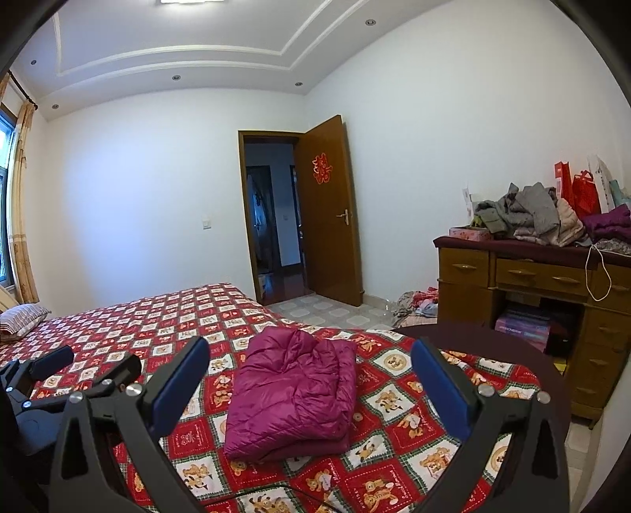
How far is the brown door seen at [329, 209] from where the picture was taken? The brown door seen at [329, 209] sits about 257.2 centimeters away.
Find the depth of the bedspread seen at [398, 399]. Roughly 35.8 centimeters.
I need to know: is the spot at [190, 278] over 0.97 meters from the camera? Yep.
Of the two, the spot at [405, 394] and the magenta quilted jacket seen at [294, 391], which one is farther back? My answer is the spot at [405, 394].
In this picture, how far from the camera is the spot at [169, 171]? Its depth is about 200.2 centimeters.
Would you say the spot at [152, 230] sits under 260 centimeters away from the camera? Yep.
